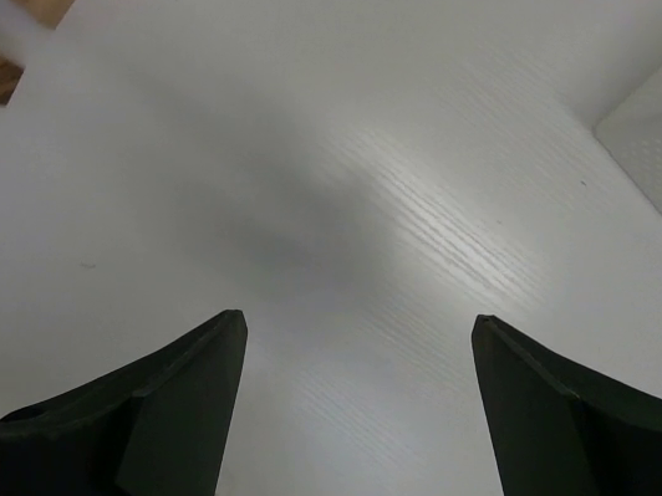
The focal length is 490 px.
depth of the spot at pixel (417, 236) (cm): 33.2
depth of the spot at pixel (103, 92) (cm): 33.2
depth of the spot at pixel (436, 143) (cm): 32.5
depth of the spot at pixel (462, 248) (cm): 33.2
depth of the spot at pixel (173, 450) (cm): 9.8
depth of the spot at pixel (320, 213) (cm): 33.4
